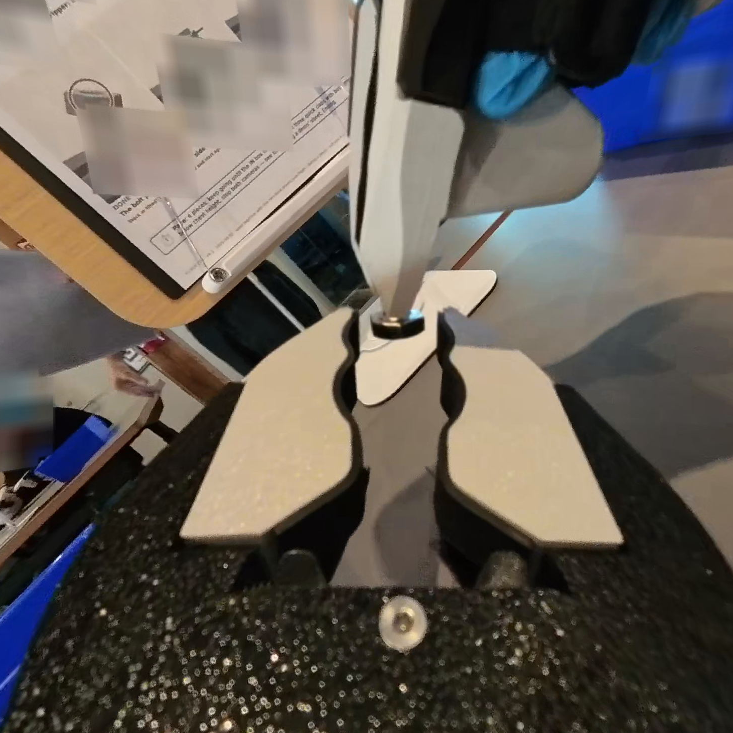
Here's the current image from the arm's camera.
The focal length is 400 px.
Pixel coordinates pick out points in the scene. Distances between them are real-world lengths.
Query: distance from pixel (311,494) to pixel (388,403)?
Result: Somewhere around 0.261 m.
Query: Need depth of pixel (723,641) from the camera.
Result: Estimated at 0.050 m.
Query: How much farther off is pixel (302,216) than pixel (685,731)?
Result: I'd say 0.322 m.
